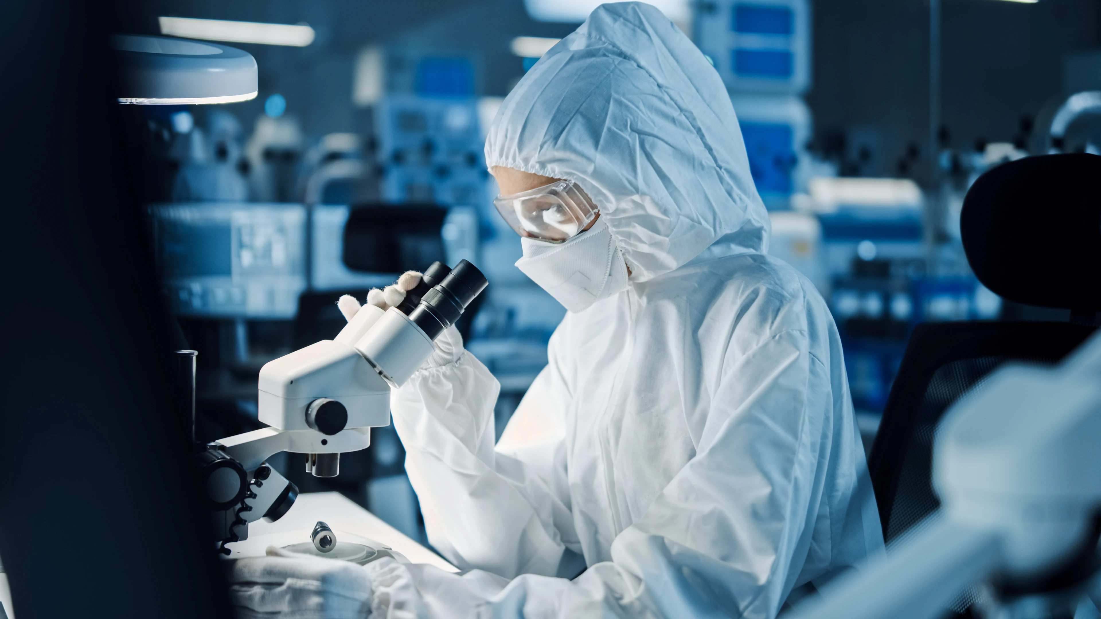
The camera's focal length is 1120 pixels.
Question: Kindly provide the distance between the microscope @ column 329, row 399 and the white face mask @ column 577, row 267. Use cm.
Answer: It's about 32 cm.

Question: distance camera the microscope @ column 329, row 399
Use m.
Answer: Maybe 0.90 m.

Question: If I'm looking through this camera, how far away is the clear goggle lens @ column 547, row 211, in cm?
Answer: Its depth is about 109 cm.

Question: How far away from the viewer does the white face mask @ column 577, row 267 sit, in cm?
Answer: It's 111 cm away.

